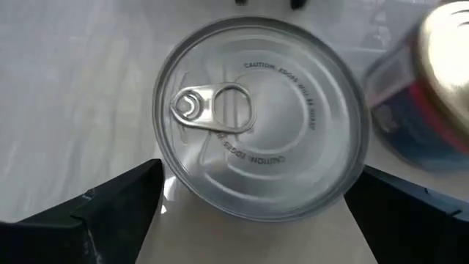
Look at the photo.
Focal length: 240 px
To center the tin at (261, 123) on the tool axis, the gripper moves 0cm right and 3cm up.
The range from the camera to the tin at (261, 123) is 9cm.
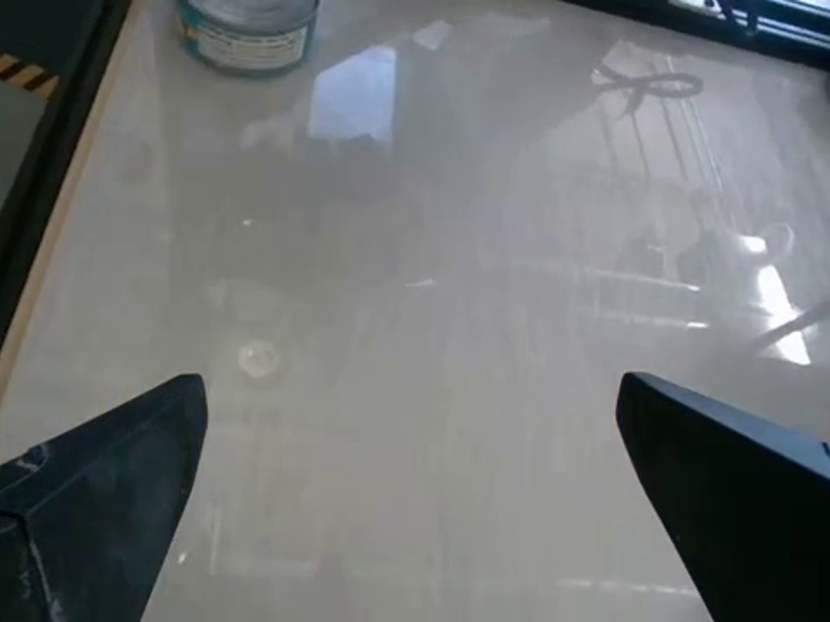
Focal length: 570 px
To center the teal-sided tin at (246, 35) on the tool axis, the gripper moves 8cm left and 9cm up.
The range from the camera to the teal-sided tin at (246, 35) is 31cm.
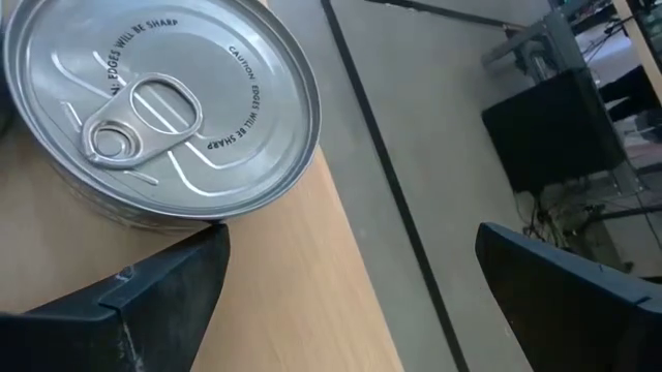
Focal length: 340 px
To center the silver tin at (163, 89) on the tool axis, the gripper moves 6cm left and 5cm up.
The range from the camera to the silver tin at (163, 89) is 10cm.
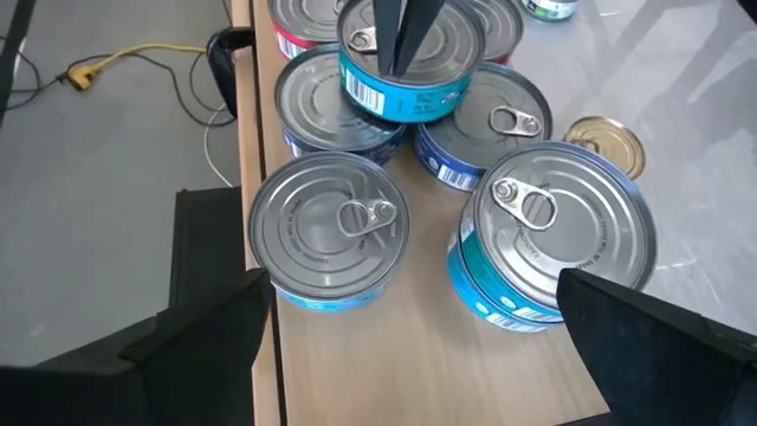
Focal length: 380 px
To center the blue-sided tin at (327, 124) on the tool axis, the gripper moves 4cm left and 3cm up.
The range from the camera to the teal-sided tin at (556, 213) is 18cm.
